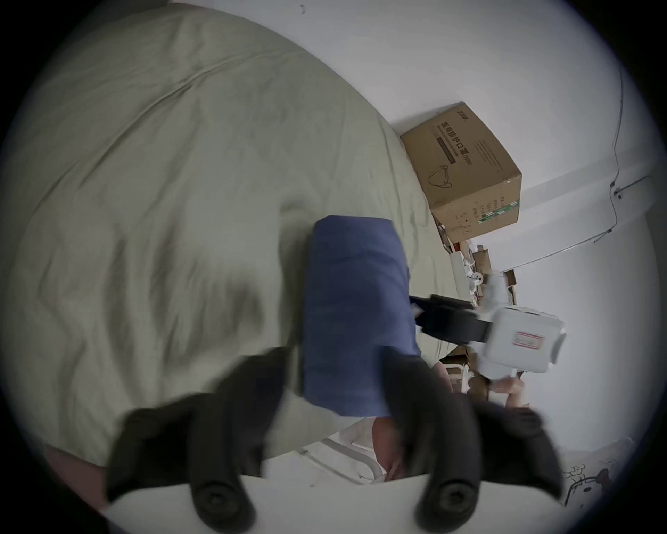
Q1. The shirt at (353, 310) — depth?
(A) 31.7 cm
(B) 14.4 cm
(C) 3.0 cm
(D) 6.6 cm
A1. (B)

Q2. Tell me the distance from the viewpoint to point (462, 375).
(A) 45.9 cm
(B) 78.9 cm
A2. (B)

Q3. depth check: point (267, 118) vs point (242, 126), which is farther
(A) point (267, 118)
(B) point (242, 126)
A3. (A)

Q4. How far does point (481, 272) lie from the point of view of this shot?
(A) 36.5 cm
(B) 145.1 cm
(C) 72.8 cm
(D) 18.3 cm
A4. (B)

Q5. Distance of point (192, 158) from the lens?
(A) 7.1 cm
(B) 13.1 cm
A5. (B)

